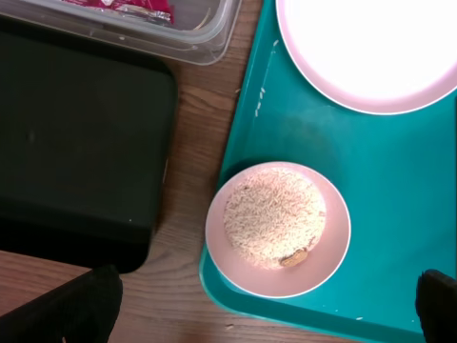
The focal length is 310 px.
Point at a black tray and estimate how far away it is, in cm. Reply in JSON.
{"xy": [60, 143], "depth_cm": 28.0}
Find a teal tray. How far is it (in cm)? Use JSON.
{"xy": [394, 249], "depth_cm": 31.3}
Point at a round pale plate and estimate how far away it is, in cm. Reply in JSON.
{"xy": [389, 48], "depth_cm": 27.1}
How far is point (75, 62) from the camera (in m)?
0.266
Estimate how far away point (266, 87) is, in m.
0.278
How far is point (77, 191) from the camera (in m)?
0.290
